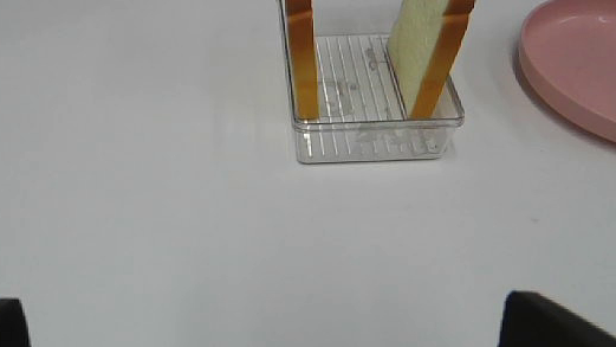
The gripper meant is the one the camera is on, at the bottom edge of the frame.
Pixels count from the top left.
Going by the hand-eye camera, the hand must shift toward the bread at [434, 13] up.
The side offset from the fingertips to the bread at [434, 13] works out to 14 centimeters right.
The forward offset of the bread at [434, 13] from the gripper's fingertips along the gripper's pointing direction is 37 centimeters.
